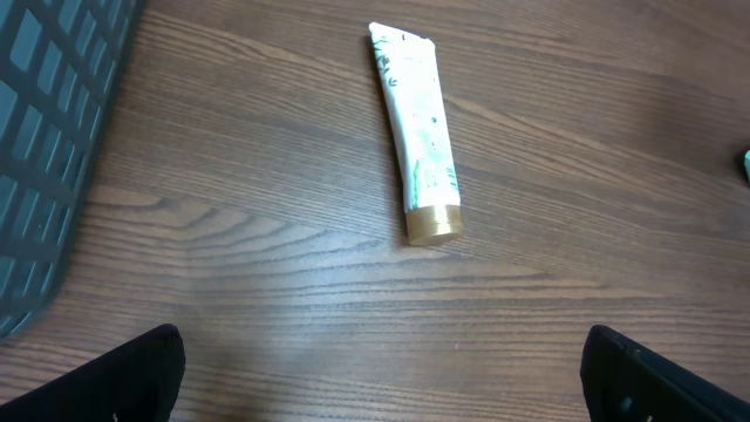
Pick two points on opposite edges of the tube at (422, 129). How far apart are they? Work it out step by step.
Actual size ≈ 5.1 cm
Edges: (394, 135), (447, 125)
Apparent size = √((447 - 394)² + (135 - 125)²) = 54 px
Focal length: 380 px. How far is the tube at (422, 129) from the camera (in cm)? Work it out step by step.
Distance = focal length × actual size / apparent size = 380 × 5.1 / 54 = 35.9 cm
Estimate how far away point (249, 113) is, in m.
0.34
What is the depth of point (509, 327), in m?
0.36
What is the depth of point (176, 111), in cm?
32.0
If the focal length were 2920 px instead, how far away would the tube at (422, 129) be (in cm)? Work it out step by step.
Distance = focal length × actual size / apparent size = 2920 × 5.1 / 54 = 275.8 cm
